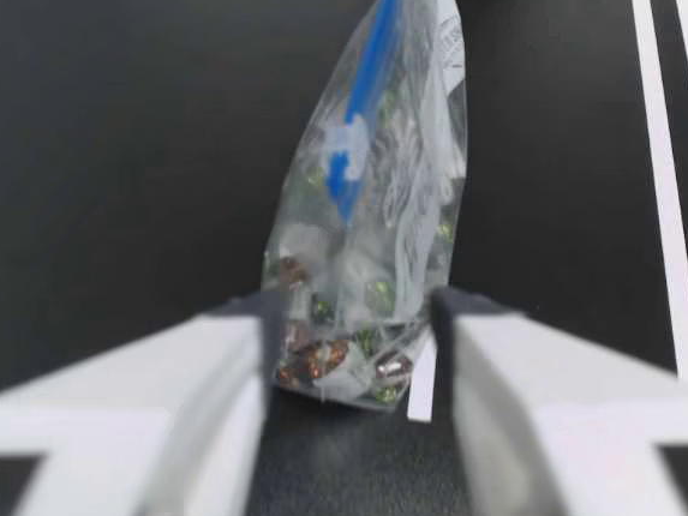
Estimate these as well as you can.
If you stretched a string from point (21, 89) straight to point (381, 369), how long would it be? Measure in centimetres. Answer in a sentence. The actual distance between point (21, 89) and point (381, 369) is close to 25.4 cm.
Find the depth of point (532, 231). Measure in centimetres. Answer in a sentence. From where the picture was taken, point (532, 231) is about 37.6 cm away.
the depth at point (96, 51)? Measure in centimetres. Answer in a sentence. Seen from the camera, point (96, 51) lies at a depth of 43.4 cm.
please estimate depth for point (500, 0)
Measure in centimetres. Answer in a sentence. From the viewpoint of this photo, point (500, 0) is 48.5 cm away.
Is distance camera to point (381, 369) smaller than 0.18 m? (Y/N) N
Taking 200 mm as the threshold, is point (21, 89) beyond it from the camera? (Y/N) Y
